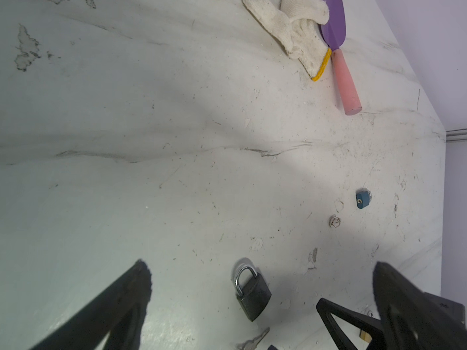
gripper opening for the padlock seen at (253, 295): 3.3 cm
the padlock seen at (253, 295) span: 4.9 cm
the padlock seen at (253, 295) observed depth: 22.8 cm
